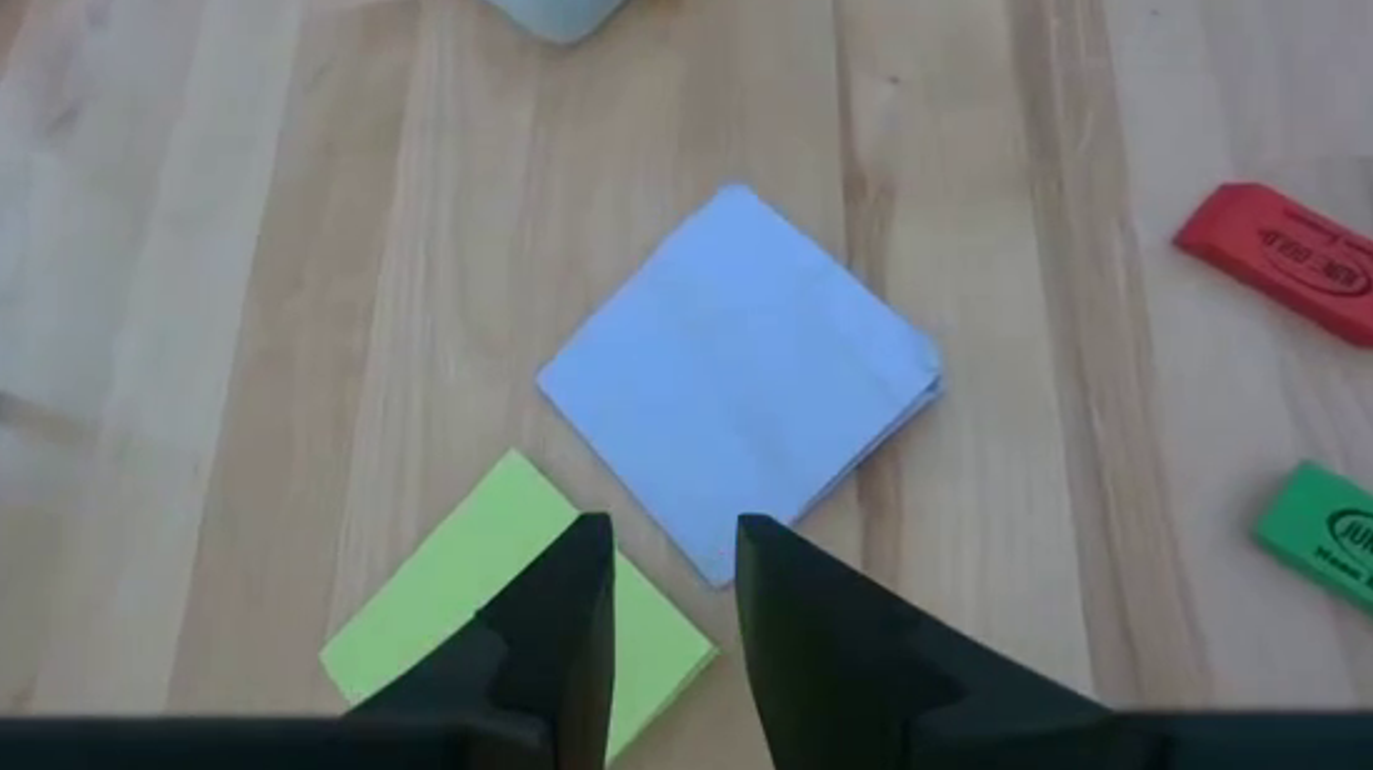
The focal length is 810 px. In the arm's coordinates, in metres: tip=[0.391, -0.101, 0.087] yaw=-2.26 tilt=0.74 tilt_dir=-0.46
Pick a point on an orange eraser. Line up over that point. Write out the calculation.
Orange eraser: at (1324, 268)
Spot straight below the gripper: (726, 627)
Gap right in the image ≈ 0.140 m
Gap up in the image ≈ 0.074 m
Image right, in the arm's axes = (cos(yaw), sin(yaw)) = (cos(-2.26), sin(-2.26)) = (-0.636, -0.772)
Image up, in the arm's axes = (-sin(yaw), cos(yaw)) = (0.772, -0.636)
Move = gap right × image right + gap up × image up = 0.140 × (-0.636, -0.772) + 0.074 × (0.772, -0.636) = (-0.032, -0.155) m
New position = tip + move = (0.391, -0.101) + (-0.032, -0.155) = (0.359, -0.256) m
Distance to move = √((-0.032)² + (-0.155)²) = 0.158 m
Lined up already (within 0.02 m)? 0.158 ≥ 0.02, so no
